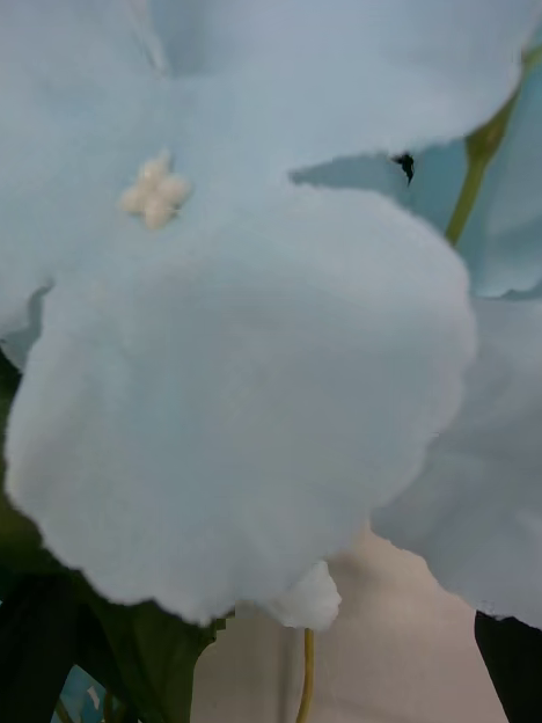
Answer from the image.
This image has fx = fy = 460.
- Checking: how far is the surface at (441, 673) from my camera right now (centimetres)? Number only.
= 14.5
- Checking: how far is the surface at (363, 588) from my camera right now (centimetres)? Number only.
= 14.7
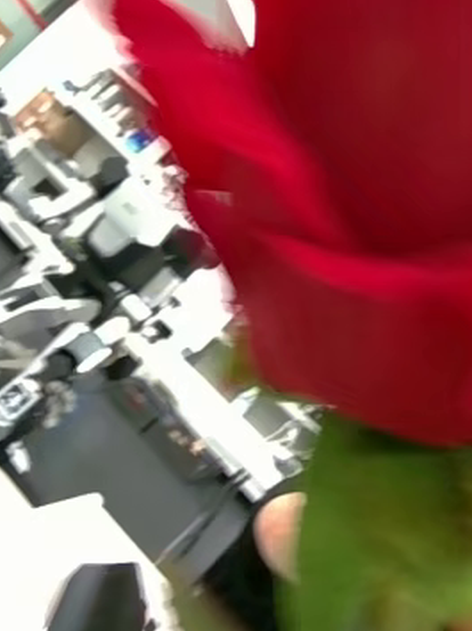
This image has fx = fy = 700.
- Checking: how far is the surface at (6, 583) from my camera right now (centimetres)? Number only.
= 77.3
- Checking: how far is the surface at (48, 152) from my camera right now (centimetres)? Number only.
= 670.9
